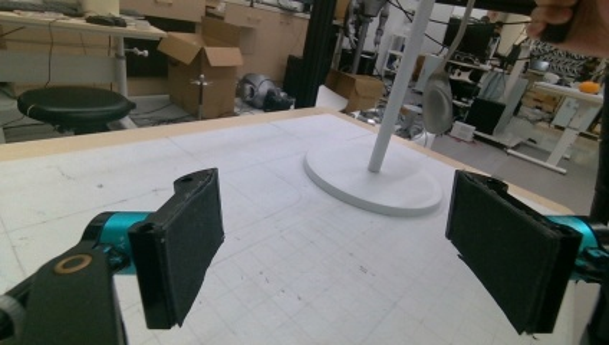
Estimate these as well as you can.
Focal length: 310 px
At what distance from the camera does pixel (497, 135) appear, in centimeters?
328.6 centimeters

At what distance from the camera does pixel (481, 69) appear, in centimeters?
359.5 centimeters

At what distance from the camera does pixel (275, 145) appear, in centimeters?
50.9 centimeters

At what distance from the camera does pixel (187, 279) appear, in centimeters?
7.3 centimeters

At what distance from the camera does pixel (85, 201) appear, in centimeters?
30.0 centimeters

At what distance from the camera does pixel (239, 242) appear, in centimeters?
29.2 centimeters

